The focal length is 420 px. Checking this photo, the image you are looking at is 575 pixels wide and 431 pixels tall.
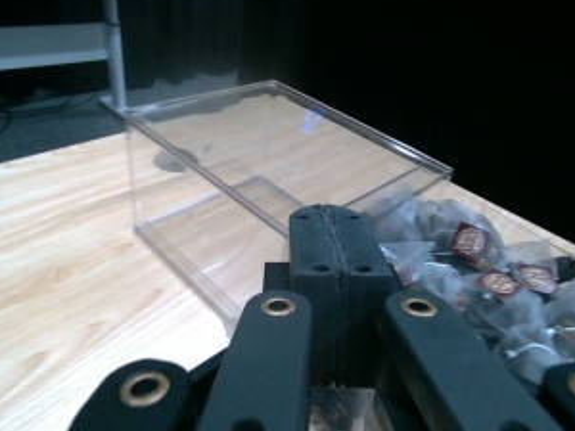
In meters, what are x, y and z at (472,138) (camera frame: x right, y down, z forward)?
(0.420, -0.174, 0.948)

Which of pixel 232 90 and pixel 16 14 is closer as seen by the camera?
pixel 232 90

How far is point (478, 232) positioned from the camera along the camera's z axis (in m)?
0.258

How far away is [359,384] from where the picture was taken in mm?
85

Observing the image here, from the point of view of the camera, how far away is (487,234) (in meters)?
0.259

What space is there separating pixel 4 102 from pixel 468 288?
6.806 ft

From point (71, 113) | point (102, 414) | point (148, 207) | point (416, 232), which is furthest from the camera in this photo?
point (71, 113)

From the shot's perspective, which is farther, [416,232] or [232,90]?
[232,90]

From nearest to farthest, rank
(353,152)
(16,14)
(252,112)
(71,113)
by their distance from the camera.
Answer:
(353,152) < (252,112) < (16,14) < (71,113)

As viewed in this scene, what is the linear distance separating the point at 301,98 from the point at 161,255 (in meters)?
0.183

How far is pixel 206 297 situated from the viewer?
0.310 meters

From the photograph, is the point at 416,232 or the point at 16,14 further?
the point at 16,14

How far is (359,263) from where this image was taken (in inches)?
3.42

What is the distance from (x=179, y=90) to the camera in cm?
225.6

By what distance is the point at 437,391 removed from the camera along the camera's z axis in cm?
5.4

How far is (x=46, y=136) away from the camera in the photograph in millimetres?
1598

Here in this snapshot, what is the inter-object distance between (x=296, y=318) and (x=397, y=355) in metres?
0.018

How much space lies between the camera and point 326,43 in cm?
122.9

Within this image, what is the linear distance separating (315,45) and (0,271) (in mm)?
1152

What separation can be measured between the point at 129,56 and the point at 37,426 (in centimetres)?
208.5

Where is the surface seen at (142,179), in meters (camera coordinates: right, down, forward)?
(-0.109, -0.028, 0.313)

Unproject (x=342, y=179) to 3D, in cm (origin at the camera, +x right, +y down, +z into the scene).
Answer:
(4.9, -3.3, 37.7)
